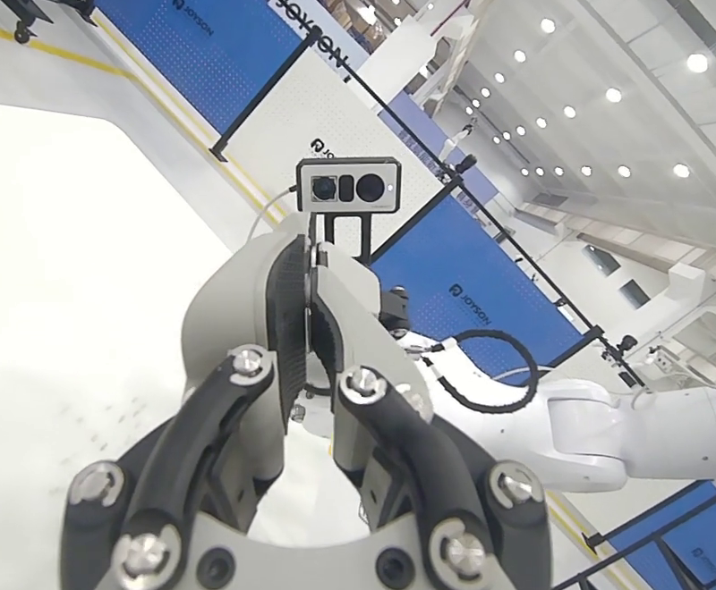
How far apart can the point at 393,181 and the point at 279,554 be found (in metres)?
0.239

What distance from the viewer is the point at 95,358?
1.137ft

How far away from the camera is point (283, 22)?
2644mm

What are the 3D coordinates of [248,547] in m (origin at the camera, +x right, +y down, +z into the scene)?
(-0.016, 0.038, 0.063)

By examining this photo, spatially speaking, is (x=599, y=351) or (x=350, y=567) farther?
(x=599, y=351)

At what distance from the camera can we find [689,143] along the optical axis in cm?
532.3

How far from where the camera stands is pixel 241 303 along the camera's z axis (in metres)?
0.103

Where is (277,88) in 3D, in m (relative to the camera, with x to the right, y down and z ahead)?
(-0.538, -1.398, 2.788)

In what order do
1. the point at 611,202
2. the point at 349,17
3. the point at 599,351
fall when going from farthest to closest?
the point at 611,202
the point at 349,17
the point at 599,351

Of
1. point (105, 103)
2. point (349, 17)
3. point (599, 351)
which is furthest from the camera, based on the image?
point (349, 17)

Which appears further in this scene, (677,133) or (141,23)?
(677,133)

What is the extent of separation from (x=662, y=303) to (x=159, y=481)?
6766mm

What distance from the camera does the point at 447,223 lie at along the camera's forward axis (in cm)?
296.8

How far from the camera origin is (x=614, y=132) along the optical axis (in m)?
6.179

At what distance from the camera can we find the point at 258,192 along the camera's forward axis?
3.065 metres

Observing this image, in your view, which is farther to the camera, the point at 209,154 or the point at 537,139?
the point at 537,139

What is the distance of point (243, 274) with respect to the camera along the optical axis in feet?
0.348

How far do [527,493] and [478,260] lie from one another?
3064 mm

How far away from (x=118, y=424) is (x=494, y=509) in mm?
340

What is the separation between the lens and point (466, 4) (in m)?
5.552

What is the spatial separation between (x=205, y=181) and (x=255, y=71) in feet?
2.822

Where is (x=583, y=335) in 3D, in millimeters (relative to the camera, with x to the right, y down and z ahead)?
(1572, 282, 3126)

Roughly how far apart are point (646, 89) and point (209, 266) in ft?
20.658
